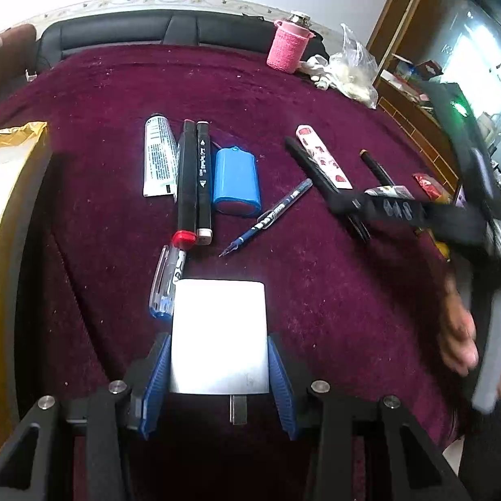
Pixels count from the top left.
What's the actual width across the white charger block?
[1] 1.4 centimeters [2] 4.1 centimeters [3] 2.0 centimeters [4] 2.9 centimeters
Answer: 2
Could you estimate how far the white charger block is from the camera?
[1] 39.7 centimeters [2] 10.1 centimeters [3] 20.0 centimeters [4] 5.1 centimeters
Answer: 2
